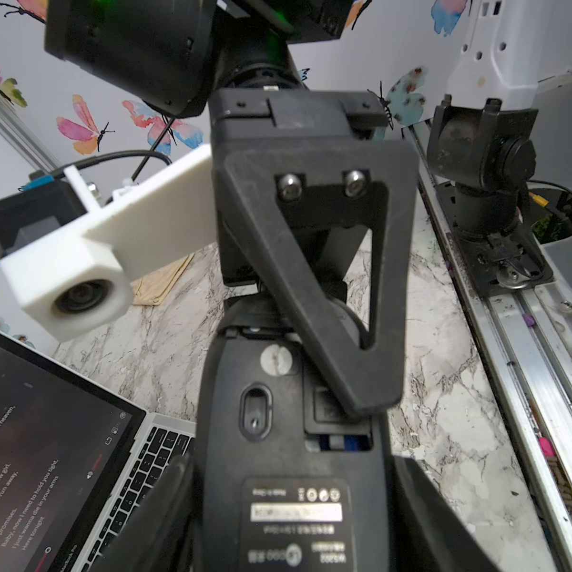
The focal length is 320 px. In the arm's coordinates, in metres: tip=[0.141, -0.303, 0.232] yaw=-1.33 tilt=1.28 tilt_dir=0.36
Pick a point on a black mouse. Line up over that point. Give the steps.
Black mouse: pixel (254, 386)
Going straight down, the gripper lands at: (290, 473)
Error right in the image: about 0.001 m
Error up in the image: about 0.012 m
Image right, in the arm's axes = (cos(yaw), sin(yaw)) = (cos(-1.33), sin(-1.33)) = (0.238, -0.971)
Image up, in the arm's axes = (-sin(yaw), cos(yaw)) = (0.971, 0.238)
Move = error right * image right + error up * image up = 0.001 * (0.238, -0.971) + 0.012 * (0.971, 0.238) = (0.012, 0.002) m
Target = tip + move = (0.141, -0.303) + (0.012, 0.002) = (0.153, -0.301) m
Distance to move = sqrt(0.012^2 + 0.002^2) = 0.012 m
Lined up before moving (within 0.02 m)? 0.012 < 0.02, so yes
